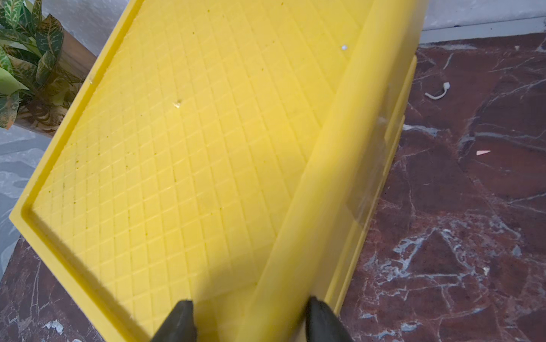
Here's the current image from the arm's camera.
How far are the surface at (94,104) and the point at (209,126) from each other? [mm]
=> 110
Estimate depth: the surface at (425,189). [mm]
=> 288
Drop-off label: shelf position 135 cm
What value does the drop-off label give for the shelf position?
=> 135 cm
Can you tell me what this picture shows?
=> A large yellow plastic piece with a raised rim and a grid-patterned surface is tilted above a dark reddish marbled floor, with dark gripper tips at the bottom edge and a leafy plant in the top left corner.
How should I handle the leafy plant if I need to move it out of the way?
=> Lift it from its base and keep it upright so the leaves don't get bent or torn.
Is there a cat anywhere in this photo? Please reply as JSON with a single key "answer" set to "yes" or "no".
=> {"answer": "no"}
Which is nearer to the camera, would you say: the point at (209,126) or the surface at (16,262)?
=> point at (209,126)
